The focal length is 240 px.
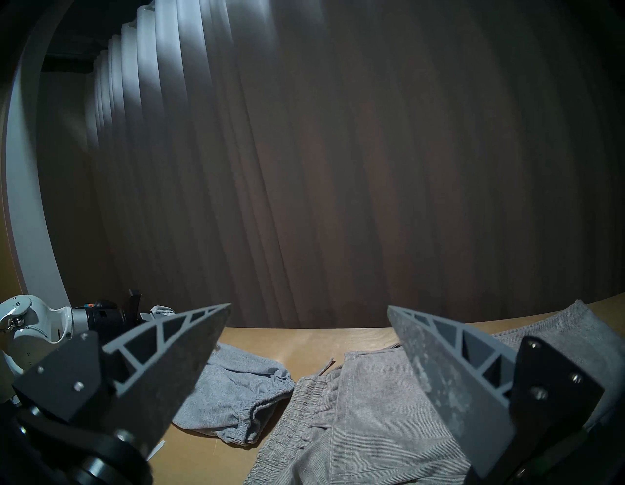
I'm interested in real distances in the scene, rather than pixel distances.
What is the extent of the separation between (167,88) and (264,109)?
2.366ft

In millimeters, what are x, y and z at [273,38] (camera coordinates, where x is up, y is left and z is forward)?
(900, 158, 934)

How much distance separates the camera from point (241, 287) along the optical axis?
1.306 metres

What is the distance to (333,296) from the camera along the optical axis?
1.094 meters

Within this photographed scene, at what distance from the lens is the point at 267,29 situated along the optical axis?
0.933 metres

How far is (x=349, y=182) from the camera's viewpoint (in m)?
0.950

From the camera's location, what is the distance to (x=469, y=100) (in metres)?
0.706

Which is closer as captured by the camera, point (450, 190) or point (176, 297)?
point (450, 190)

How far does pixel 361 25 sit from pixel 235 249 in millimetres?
1155

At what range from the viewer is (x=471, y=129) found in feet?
2.386

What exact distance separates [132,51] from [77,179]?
1.162 metres

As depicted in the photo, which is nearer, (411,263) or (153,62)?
(411,263)

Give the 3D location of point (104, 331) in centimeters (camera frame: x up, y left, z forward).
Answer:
(-13.8, 31.2, 31.0)

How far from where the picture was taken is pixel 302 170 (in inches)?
40.18

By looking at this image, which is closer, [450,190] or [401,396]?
[401,396]

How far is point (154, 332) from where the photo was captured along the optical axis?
74 mm

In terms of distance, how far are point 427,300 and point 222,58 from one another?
1.458 metres

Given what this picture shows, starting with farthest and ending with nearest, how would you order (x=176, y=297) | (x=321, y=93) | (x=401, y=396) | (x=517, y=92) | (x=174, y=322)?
(x=176, y=297)
(x=321, y=93)
(x=517, y=92)
(x=401, y=396)
(x=174, y=322)

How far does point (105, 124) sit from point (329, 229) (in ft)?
6.490

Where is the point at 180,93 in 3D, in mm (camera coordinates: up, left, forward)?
(821, 719, 1196)

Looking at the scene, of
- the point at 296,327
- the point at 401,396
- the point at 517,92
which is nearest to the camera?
the point at 401,396

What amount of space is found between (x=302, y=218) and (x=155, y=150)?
3.510 ft

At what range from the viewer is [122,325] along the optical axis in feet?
1.100
